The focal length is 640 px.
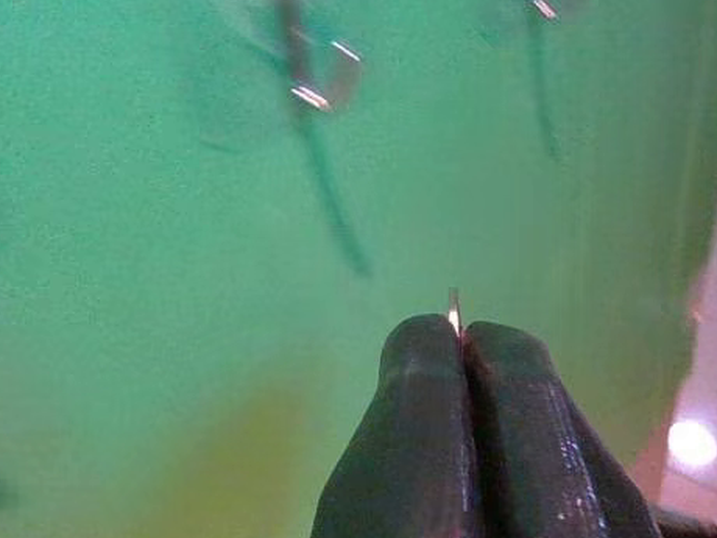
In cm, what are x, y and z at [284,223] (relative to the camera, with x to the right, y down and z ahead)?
(-1.6, -1.0, 14.3)

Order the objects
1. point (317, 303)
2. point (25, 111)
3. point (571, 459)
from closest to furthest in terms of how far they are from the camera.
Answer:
point (571, 459)
point (25, 111)
point (317, 303)

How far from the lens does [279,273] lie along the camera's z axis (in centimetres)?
14.5

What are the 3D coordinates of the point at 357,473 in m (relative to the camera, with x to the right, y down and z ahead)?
(0.000, 0.021, 0.064)

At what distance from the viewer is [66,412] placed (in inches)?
4.60

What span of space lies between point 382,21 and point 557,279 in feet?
0.46

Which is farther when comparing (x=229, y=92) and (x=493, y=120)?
(x=493, y=120)

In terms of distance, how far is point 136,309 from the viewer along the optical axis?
0.401 feet

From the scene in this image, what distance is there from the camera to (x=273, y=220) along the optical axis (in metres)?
0.14

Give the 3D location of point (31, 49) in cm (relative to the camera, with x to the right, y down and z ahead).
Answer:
(-4.9, -3.3, 10.0)

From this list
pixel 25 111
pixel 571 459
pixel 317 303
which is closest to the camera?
pixel 571 459

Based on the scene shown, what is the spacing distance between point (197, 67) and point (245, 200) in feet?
0.09

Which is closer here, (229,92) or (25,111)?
(25,111)

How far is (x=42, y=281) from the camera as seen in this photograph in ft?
0.36

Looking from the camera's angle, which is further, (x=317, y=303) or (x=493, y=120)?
(x=493, y=120)

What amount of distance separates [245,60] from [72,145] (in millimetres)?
37

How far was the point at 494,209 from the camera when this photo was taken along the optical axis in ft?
0.66

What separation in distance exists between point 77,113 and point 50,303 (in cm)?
3.2

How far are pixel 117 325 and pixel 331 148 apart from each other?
6.0 cm

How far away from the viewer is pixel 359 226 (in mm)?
159

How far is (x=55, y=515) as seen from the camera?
0.12 m

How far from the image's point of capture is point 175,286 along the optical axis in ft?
0.42

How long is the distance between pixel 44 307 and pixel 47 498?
0.04 m
